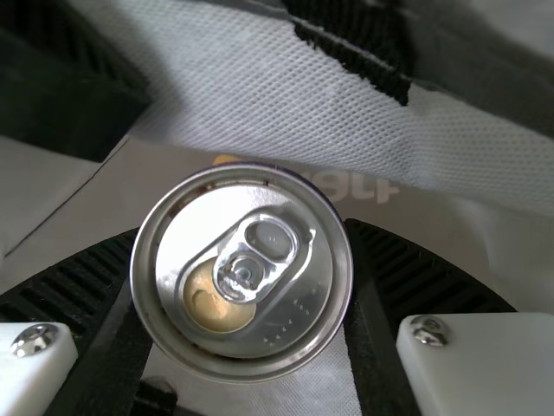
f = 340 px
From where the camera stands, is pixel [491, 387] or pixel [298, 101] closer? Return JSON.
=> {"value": "pixel [491, 387]"}
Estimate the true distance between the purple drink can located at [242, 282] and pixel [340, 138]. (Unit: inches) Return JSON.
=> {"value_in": 1.7}
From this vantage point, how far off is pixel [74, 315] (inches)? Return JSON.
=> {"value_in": 2.9}
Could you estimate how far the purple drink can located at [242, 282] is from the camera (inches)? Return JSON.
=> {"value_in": 3.3}
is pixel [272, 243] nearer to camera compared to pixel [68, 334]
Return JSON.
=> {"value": false}
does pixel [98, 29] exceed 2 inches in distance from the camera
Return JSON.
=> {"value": true}
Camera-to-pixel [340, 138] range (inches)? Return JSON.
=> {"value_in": 3.3}
